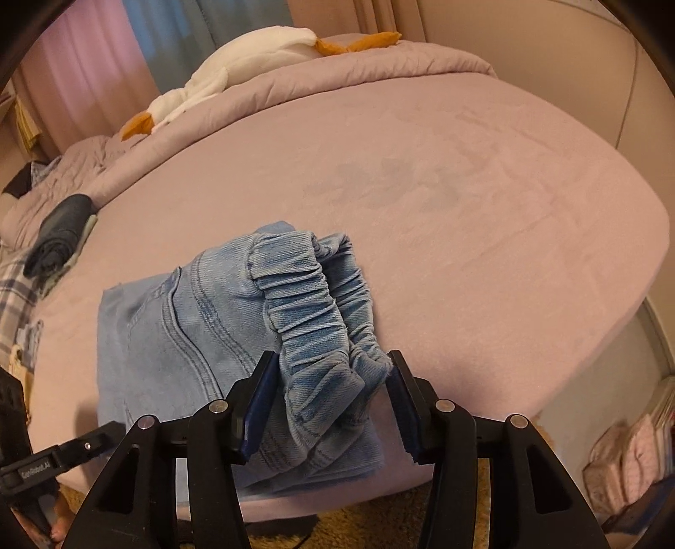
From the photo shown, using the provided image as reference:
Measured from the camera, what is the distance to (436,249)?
181 millimetres

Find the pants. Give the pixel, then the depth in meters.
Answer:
(169, 338), 0.129 meters

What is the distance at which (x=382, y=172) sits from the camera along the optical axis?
9.63 inches

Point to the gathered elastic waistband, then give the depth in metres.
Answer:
(321,304), 0.108 metres

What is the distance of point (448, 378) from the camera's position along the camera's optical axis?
13.1 cm

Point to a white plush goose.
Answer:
[236,72]

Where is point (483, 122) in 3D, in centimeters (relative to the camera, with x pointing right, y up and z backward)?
(21.3, 24.3, -27.9)

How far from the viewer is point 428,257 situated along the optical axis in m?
0.178

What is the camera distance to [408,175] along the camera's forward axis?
0.771 feet

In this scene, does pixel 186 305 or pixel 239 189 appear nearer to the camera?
pixel 186 305

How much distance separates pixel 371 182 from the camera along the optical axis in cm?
23.9

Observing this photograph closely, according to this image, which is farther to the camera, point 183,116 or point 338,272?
point 183,116

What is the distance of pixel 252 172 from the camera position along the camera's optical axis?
1.018 ft

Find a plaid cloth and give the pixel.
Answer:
(13,304)

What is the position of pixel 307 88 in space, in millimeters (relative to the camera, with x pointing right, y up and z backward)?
(-66, 464, -470)

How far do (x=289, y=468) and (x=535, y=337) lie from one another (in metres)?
0.158

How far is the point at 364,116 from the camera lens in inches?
13.54

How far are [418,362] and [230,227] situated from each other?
0.219 m

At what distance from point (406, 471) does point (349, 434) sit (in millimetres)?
43
